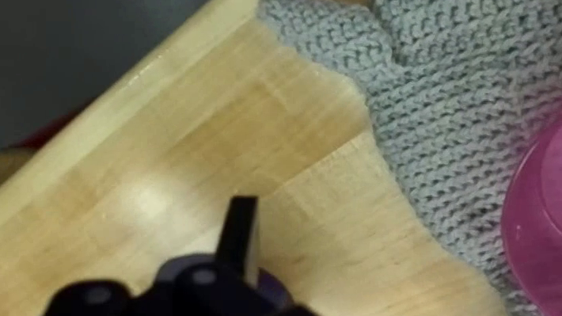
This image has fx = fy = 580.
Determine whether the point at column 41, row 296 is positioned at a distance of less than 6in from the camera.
No.
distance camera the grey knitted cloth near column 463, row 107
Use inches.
9.9in.
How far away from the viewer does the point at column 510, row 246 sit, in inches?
9.8in.
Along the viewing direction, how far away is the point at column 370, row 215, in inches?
12.0in.
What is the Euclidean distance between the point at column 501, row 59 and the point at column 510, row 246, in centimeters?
8.1cm.
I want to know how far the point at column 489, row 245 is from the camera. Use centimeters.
27.5cm.
